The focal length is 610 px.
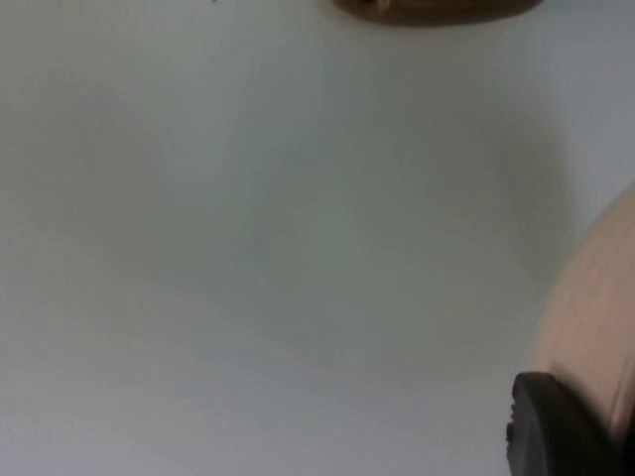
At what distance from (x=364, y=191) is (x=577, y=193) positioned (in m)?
0.096

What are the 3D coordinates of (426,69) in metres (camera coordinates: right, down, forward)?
(0.044, -0.075, 0.256)

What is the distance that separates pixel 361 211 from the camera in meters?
0.256

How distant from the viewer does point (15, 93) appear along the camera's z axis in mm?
232

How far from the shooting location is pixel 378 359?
26.0 cm

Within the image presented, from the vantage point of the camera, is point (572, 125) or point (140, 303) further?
point (572, 125)

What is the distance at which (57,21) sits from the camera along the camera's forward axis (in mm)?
233

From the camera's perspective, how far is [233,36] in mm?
243

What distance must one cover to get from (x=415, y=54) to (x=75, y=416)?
0.200 meters

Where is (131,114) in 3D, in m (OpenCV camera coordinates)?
(-0.074, -0.052, 0.239)

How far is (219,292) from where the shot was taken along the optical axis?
24.8 cm

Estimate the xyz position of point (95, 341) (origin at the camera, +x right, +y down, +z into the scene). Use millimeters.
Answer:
(-89, 37, 242)

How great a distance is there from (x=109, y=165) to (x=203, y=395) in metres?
0.099

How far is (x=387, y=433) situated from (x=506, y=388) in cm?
5.7

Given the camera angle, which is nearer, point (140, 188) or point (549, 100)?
point (140, 188)

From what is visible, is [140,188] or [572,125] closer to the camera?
[140,188]

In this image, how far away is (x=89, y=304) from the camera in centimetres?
24.1

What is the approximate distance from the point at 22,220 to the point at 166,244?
0.054 meters

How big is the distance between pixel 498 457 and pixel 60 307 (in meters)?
0.196

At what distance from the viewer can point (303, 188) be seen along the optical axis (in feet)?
0.824

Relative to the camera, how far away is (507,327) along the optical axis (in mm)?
269
